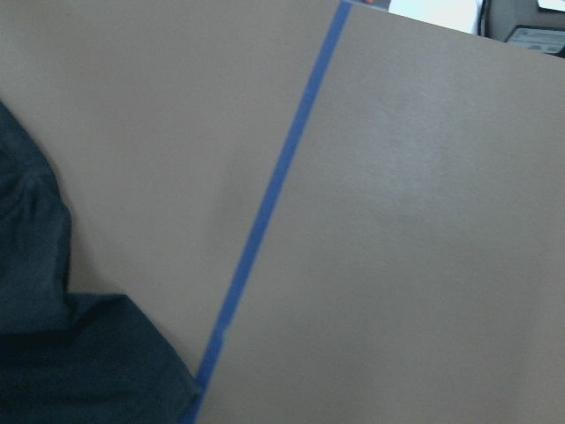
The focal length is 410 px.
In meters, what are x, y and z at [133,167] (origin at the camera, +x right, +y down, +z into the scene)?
(-0.112, -0.032, 0.304)

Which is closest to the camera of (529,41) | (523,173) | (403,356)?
(403,356)

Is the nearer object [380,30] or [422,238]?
[422,238]

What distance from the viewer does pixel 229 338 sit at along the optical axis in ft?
0.890

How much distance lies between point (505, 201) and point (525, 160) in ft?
0.115

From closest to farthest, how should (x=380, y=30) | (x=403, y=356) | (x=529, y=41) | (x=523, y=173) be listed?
1. (x=403, y=356)
2. (x=523, y=173)
3. (x=380, y=30)
4. (x=529, y=41)

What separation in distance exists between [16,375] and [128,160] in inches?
6.50

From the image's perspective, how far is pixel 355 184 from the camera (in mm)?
292

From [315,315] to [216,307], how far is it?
0.067 m

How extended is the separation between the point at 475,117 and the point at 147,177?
24.5 cm

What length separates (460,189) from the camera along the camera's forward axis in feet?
0.940

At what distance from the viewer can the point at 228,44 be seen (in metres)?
0.324

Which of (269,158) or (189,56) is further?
(189,56)

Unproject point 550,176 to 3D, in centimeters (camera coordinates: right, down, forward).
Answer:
(18.7, -2.4, 28.6)

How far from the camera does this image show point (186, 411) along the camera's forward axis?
0.861 ft

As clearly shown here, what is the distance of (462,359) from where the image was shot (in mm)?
261

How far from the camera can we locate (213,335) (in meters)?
0.273

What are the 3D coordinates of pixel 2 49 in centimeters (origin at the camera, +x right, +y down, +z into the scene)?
(-23.2, -13.3, 33.4)

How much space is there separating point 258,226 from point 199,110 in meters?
0.102

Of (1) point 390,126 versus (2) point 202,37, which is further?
(2) point 202,37

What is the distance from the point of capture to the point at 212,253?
11.24 inches

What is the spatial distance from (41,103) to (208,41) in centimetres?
14.0

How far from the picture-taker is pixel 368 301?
27.2 centimetres
